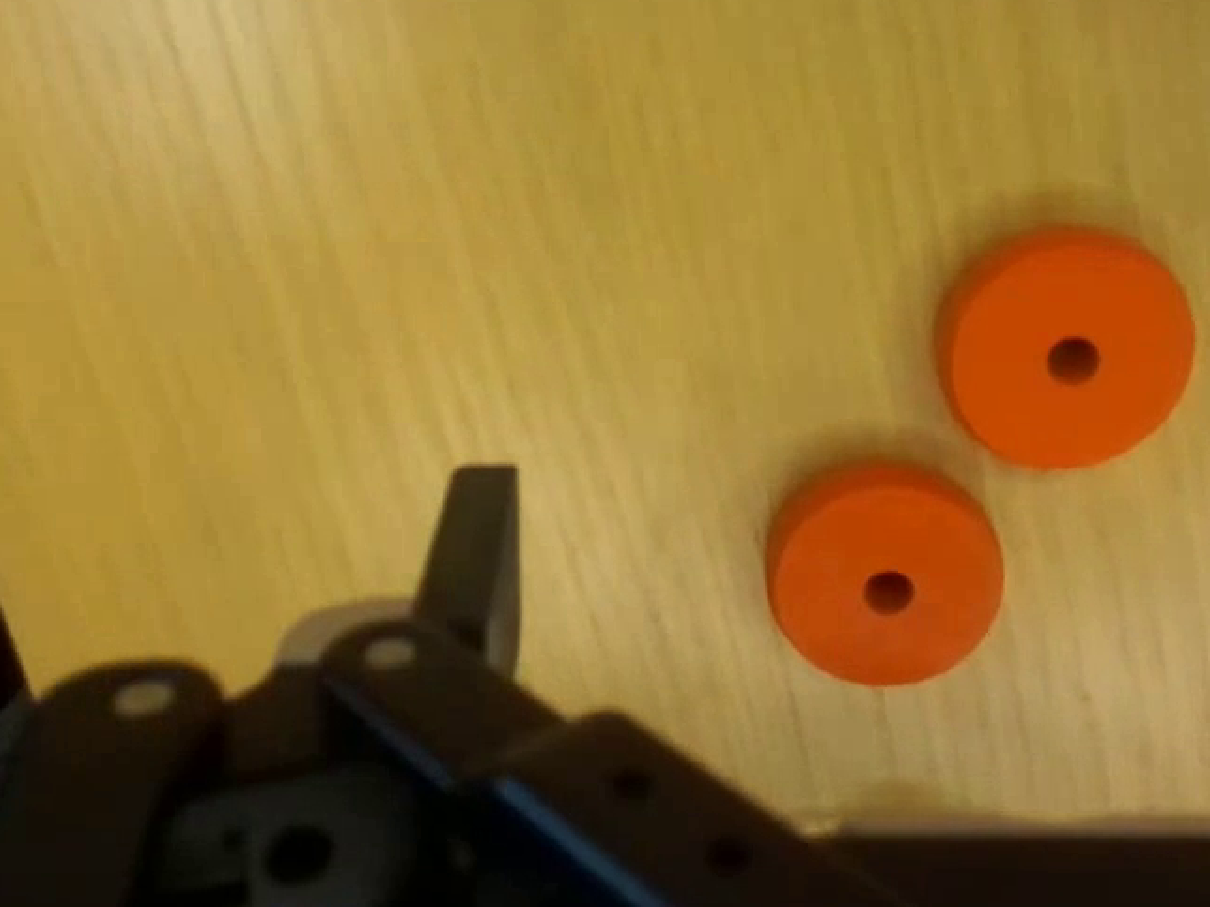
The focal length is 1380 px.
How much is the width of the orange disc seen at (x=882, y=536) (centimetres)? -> 3.6
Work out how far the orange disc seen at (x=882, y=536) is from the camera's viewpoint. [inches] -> 8.3
